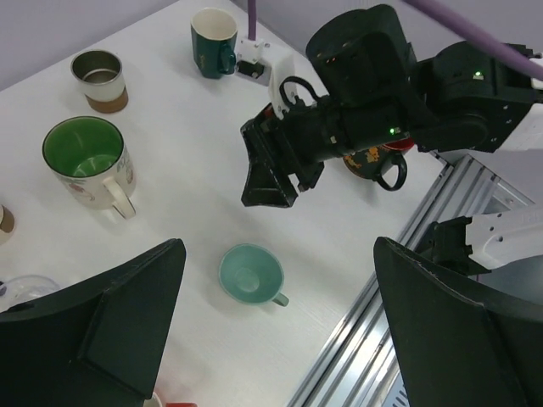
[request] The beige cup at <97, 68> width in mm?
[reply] 76 mm
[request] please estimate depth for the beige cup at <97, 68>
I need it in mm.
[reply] 574 mm
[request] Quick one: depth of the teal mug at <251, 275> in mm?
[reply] 528 mm
